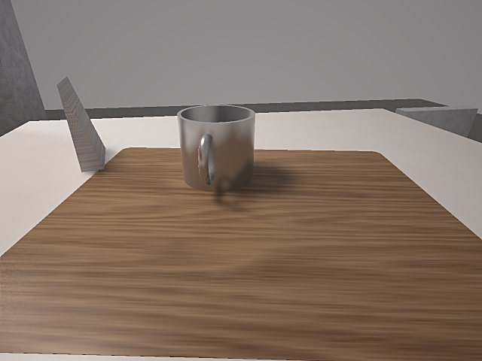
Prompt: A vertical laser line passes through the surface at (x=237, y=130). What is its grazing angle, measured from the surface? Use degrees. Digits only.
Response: 0

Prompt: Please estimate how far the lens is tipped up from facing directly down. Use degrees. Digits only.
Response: 63

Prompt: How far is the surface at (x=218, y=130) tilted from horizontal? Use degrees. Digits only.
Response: 90

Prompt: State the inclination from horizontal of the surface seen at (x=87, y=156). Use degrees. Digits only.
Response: 90

